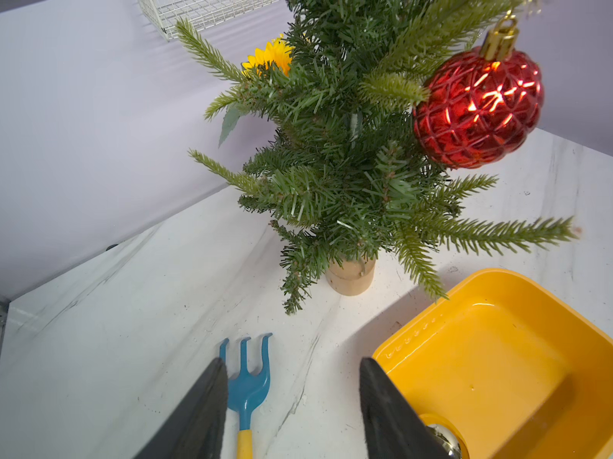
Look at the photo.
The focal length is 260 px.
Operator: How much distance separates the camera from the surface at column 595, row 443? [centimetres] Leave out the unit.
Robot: 24.1
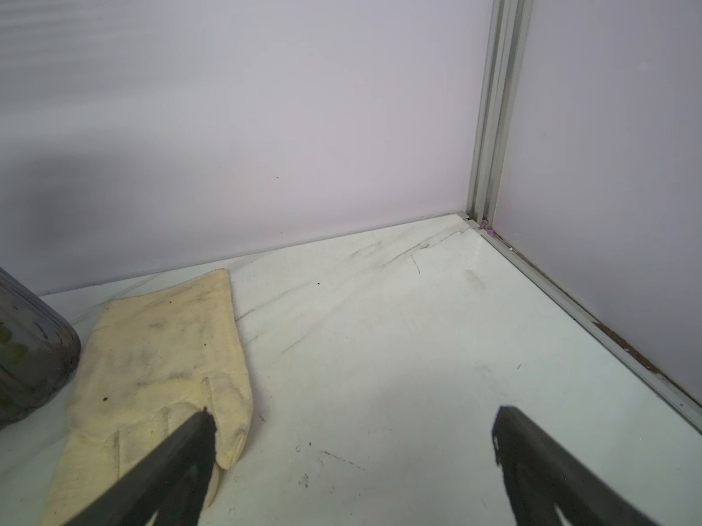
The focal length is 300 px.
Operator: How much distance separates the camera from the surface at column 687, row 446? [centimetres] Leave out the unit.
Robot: 19.1
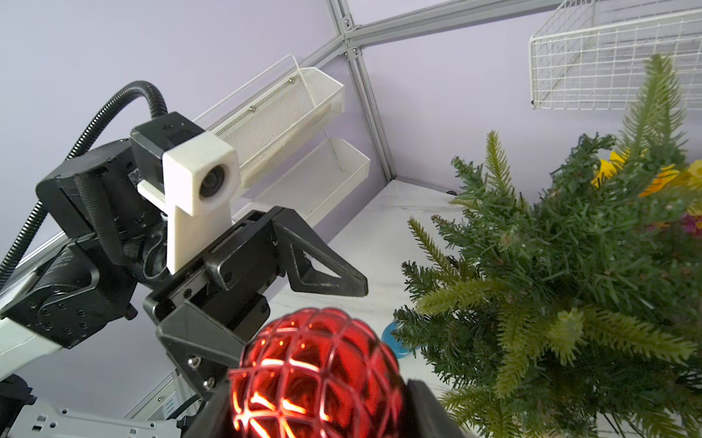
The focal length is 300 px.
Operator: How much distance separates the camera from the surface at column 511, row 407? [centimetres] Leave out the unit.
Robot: 25.2
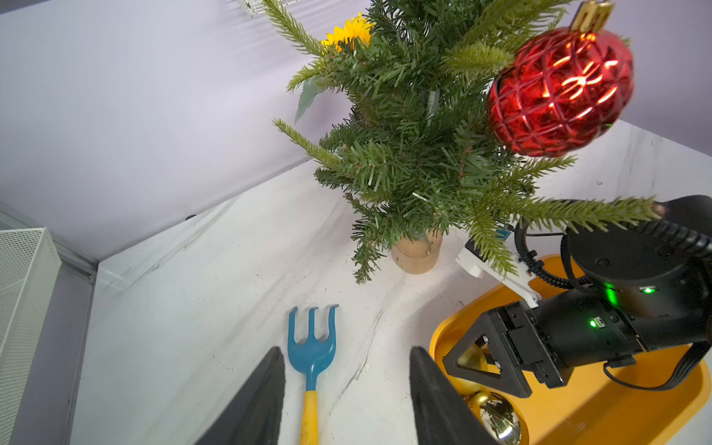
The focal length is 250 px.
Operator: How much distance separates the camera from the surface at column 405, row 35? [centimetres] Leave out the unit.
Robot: 18.8
